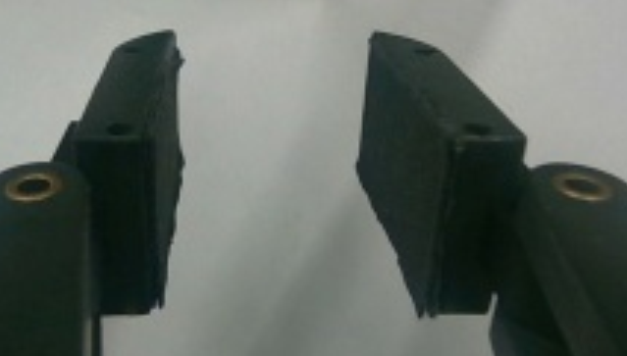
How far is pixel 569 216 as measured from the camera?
0.073 metres

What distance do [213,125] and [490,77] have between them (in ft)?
0.233

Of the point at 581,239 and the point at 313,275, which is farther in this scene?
the point at 313,275

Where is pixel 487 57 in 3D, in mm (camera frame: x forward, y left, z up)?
(170, -44, 32)

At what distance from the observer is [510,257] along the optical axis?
0.262 ft

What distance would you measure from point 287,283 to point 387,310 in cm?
2.2

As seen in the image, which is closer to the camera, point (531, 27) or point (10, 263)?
point (10, 263)

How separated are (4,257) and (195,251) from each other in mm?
84

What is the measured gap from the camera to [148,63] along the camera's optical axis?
0.095 meters

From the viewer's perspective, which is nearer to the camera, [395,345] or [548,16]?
[395,345]

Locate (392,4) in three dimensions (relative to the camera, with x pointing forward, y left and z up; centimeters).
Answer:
(17.8, -2.2, 4.8)

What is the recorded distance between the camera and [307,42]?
0.172 metres

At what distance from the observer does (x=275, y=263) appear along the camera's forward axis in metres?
0.145

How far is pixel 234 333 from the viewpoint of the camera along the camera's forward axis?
0.138 metres

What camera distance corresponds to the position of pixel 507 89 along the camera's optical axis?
0.165 meters

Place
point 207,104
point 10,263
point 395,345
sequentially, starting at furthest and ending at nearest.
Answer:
point 207,104
point 395,345
point 10,263

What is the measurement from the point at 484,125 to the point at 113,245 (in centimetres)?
4.8

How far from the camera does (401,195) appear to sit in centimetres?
9.0

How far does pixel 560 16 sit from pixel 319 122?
0.072 meters

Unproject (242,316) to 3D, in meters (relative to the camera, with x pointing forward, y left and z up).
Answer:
(0.140, 0.016, -0.029)

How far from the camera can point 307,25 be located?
175 mm

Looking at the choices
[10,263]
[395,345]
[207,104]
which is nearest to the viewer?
[10,263]

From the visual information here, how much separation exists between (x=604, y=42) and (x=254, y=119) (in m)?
0.092
